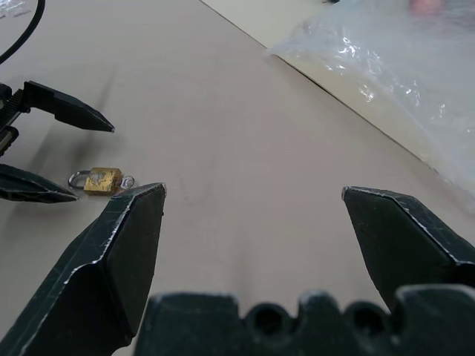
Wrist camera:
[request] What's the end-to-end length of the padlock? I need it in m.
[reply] 0.053
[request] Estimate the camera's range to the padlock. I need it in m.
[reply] 0.227
